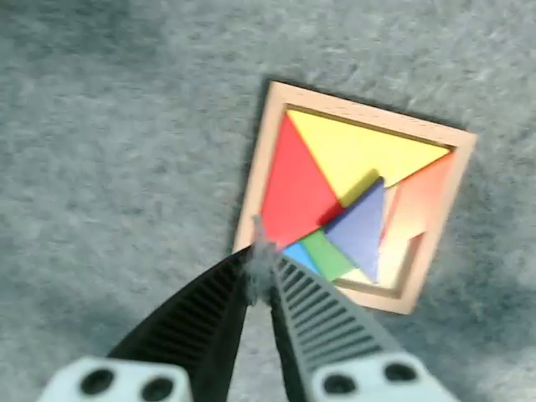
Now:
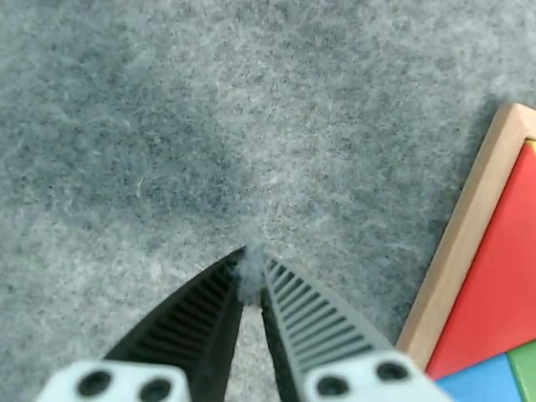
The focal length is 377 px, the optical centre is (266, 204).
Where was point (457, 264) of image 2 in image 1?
[253, 191]
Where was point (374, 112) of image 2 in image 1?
[190, 99]
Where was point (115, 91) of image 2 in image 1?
out of view
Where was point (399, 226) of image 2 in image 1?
[220, 172]
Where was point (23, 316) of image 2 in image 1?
out of view
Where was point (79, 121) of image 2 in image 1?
out of view
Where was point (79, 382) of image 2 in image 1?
on the gripper
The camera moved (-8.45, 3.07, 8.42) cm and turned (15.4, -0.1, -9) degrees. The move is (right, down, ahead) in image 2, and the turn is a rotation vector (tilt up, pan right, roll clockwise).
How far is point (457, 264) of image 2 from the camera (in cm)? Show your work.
Same point in image 1: (253, 191)
Lens distortion: small
With the camera's turn undone = (253, 191) rotated by (-15.4, 0.1, 9) degrees = (247, 292)
Shift in x = 247 − 457 = -210 px
Pixels from centre = 247 − 266 = -19 px
Depth = (focal length × move right − pixels from centre × move ahead) / shift = (377 × (-8.45) − (-19) × 8.42) / (-210) = (-3185.65 − (-159.98)) / (-210) = -3025.67 / (-210) = 14.4 cm
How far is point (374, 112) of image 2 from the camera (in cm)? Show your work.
Same point in image 1: (190, 99)
Lens distortion: small
With the camera's turn undone = (190, 99) rotated by (-15.4, 0.1, 9) degrees = (203, 193)
Shift in x = 203 − 374 = -171 px
Pixels from centre = 203 − 266 = -63 px
Depth = (focal length × move right − pixels from centre × move ahead) / shift = (377 × (-8.45) − (-63) × 8.42) / (-171) = (-3185.65 − (-530.46)) / (-171) = -2655.19 / (-171) = 15.5 cm
